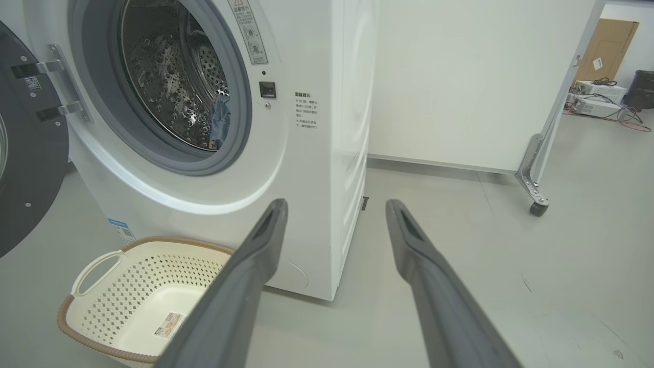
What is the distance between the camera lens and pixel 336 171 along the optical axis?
0.40 metres

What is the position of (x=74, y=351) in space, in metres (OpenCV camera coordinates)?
(-0.534, 0.314, 0.487)

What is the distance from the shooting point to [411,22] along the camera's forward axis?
759 millimetres

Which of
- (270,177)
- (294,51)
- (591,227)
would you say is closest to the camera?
(294,51)

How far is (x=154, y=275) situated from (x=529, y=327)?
34.40 inches

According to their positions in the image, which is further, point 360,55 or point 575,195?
point 575,195

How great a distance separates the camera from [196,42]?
29.70 inches

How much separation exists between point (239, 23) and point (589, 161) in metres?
1.70

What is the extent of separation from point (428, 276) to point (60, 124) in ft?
2.12

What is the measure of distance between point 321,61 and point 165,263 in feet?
1.86

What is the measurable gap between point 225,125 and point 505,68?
2.808 ft

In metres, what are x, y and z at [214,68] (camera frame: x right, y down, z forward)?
(-0.361, -0.429, 0.783)

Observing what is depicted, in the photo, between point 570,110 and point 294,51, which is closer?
point 294,51

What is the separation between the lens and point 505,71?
30.23 inches

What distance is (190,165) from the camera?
458 mm

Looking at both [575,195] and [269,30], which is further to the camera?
[575,195]

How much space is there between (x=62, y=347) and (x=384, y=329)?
696 millimetres

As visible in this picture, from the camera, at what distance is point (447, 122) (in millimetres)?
900

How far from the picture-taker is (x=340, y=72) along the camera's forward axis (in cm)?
32.8

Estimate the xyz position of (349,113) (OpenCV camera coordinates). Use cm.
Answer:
(3.9, -15.6, 43.1)

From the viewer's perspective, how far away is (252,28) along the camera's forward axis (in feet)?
1.01

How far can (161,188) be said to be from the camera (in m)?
0.51

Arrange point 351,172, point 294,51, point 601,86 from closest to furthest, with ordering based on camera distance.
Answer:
1. point 294,51
2. point 351,172
3. point 601,86
